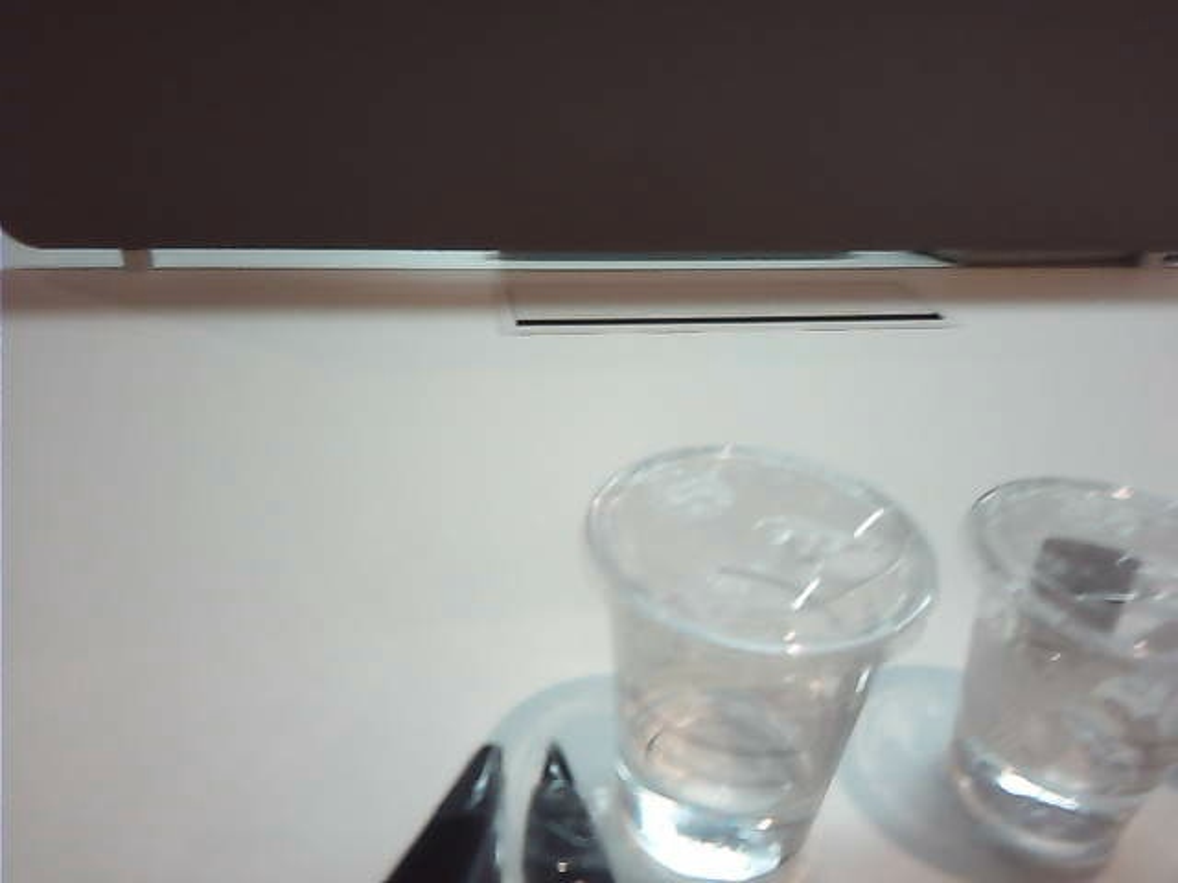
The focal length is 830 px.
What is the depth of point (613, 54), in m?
0.705
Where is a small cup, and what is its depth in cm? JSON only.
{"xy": [766, 578], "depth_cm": 22.4}
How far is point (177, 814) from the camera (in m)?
0.288
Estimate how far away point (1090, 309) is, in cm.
79.6
